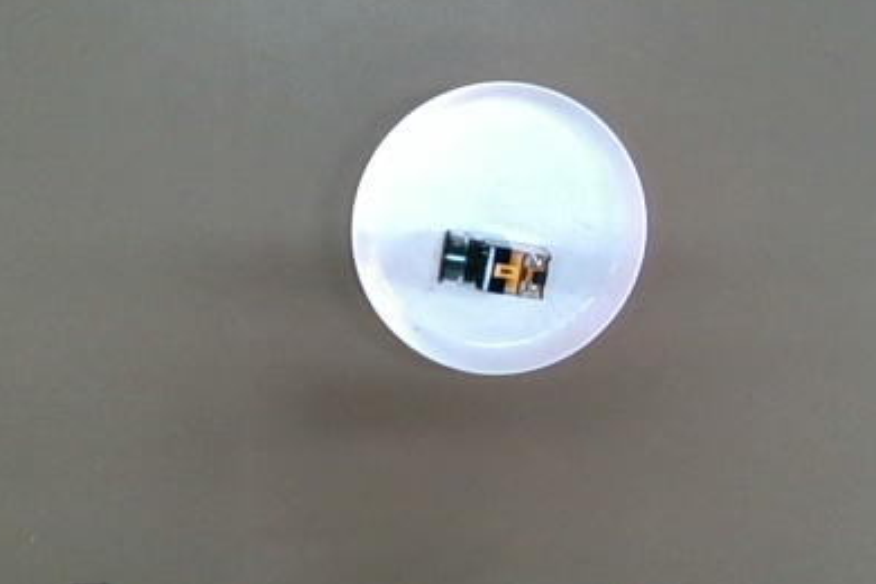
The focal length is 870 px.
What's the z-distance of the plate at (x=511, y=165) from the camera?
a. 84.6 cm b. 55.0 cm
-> b. 55.0 cm
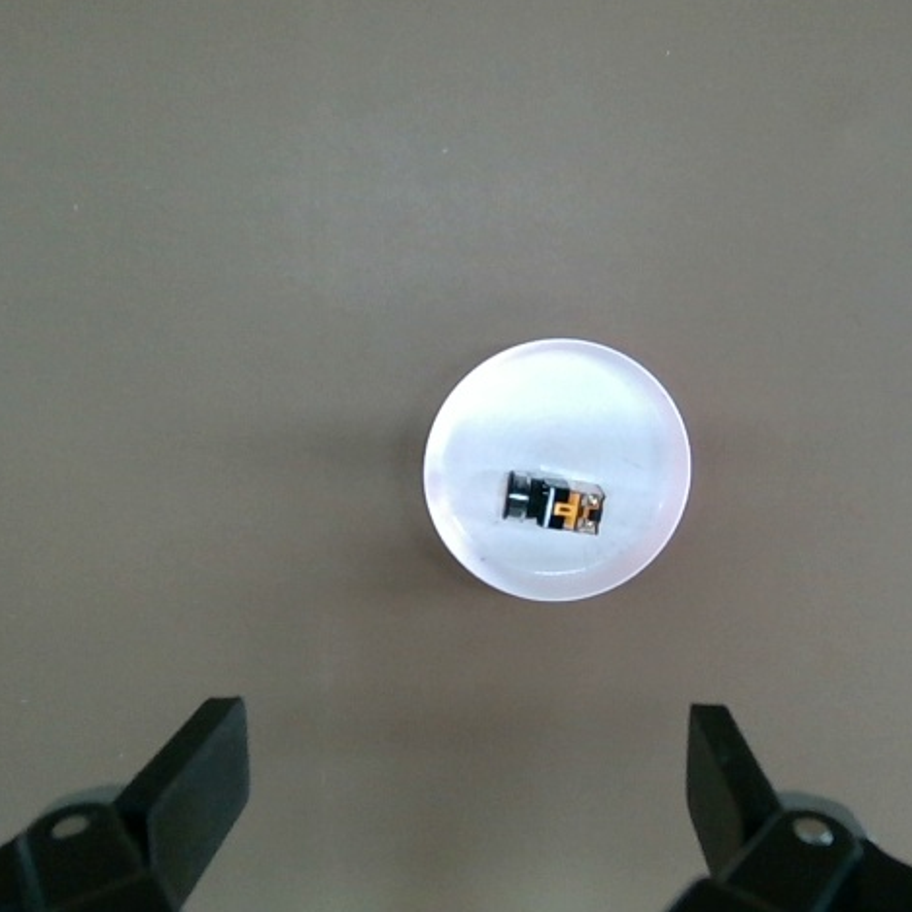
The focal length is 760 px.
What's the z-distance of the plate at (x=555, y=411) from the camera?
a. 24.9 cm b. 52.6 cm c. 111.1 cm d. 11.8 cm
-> b. 52.6 cm
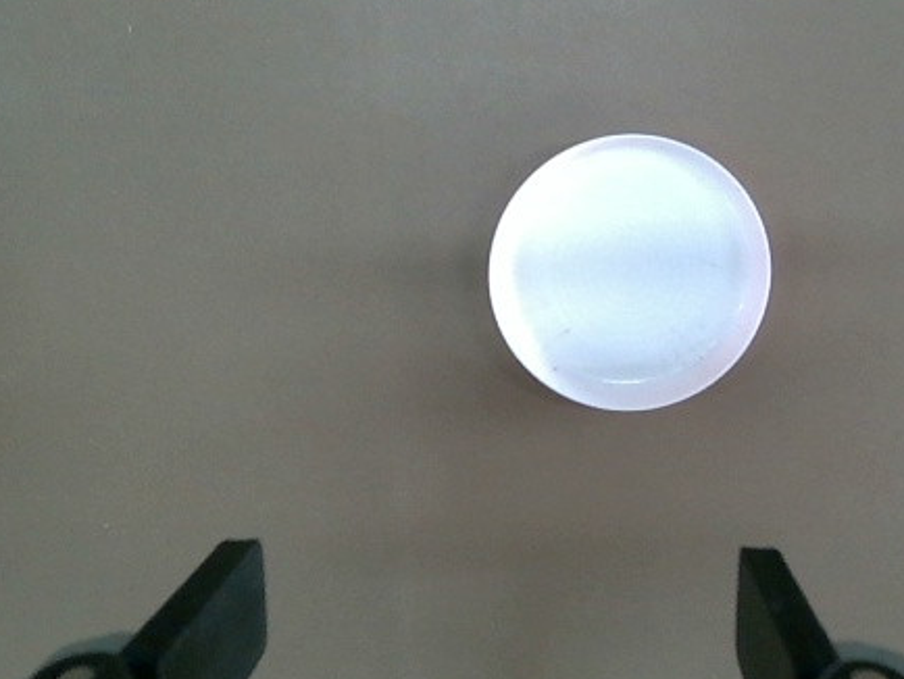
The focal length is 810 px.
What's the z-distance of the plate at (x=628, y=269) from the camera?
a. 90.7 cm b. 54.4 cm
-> b. 54.4 cm
